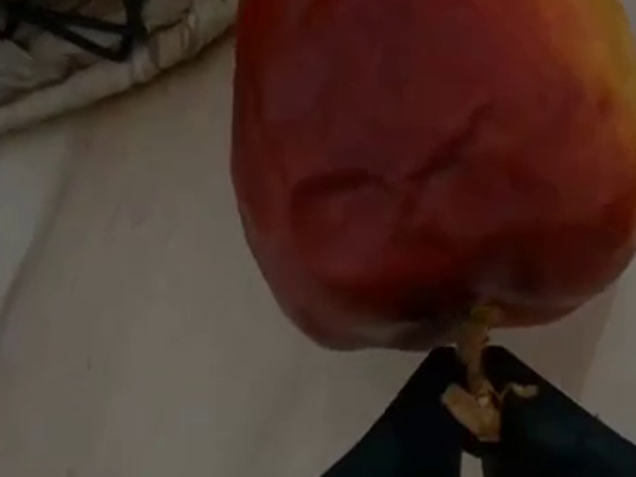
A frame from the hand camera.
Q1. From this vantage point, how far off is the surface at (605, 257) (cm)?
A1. 8.3 centimetres

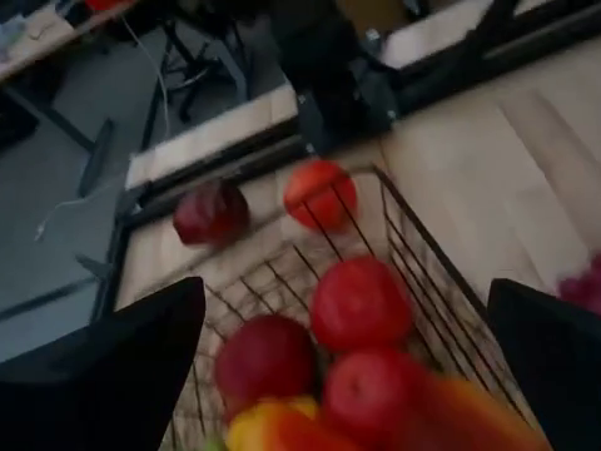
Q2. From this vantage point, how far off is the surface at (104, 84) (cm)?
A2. 403.0 centimetres

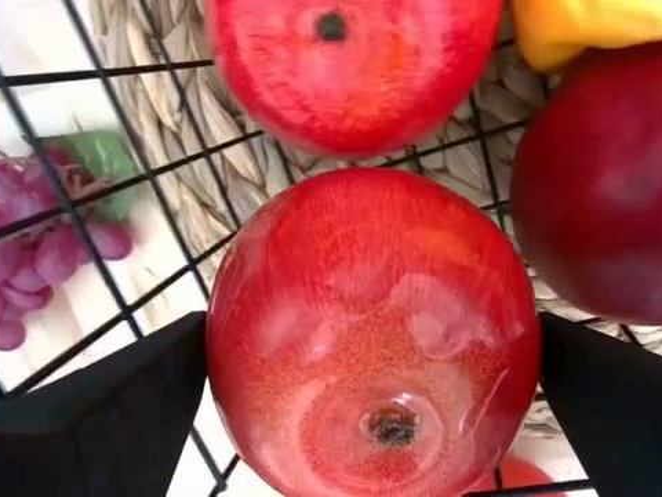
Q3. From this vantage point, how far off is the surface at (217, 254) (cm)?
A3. 20.0 centimetres

